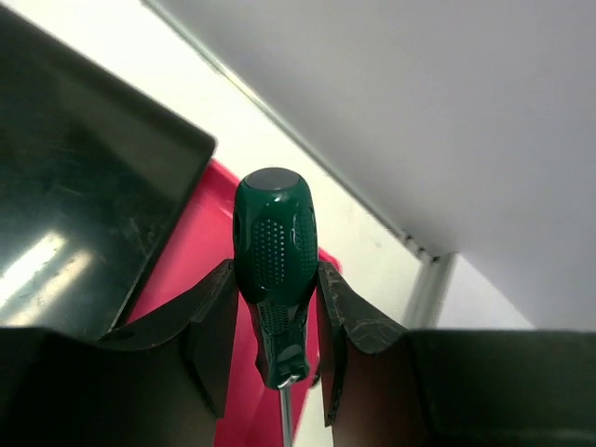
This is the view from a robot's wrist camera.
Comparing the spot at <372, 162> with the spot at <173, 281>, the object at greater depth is the spot at <372, 162>.
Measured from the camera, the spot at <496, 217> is 20.1 in away.
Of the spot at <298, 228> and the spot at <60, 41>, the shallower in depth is the spot at <298, 228>.
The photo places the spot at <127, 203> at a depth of 6.9 in.
